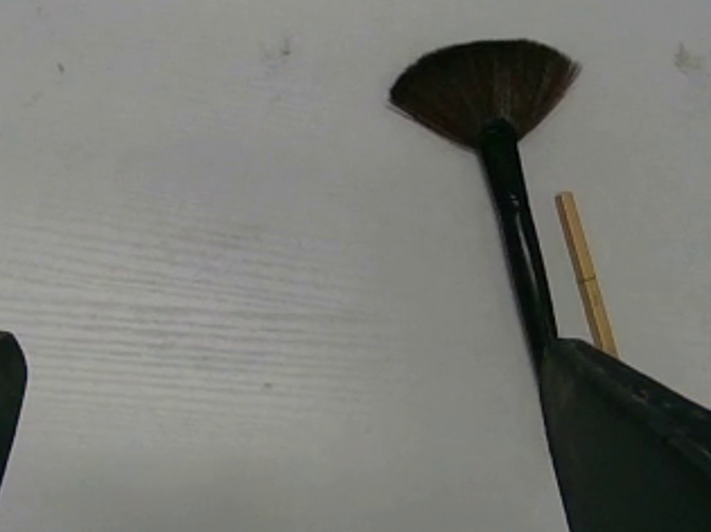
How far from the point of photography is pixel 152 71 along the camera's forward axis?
36.6cm

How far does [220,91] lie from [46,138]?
7.4 centimetres

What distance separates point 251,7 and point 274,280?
0.120 meters

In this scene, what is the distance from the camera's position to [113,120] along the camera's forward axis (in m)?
0.359

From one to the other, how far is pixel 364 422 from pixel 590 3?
8.71 inches

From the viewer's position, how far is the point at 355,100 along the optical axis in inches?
15.04

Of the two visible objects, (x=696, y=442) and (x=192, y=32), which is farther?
(x=192, y=32)

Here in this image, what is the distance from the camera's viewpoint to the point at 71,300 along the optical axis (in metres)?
0.343

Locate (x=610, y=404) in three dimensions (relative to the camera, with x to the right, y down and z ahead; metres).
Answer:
(0.034, 0.018, 0.118)

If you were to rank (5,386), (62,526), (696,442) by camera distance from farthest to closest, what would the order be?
(62,526)
(5,386)
(696,442)

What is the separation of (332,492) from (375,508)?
1.9cm

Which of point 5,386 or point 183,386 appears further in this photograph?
point 183,386

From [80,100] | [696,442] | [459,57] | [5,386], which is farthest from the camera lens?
[459,57]

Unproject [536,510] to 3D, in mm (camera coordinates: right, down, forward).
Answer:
(74, 101, 368)

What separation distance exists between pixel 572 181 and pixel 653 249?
0.047 meters

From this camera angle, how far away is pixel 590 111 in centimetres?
40.5

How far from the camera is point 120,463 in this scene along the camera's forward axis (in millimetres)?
337

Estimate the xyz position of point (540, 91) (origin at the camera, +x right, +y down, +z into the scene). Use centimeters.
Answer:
(8.1, -7.7, 39.0)

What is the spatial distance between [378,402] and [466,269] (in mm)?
68

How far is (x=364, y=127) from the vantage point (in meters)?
0.381

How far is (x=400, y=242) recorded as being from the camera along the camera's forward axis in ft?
1.231

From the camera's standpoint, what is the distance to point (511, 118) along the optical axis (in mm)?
386

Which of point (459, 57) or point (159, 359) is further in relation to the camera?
point (459, 57)
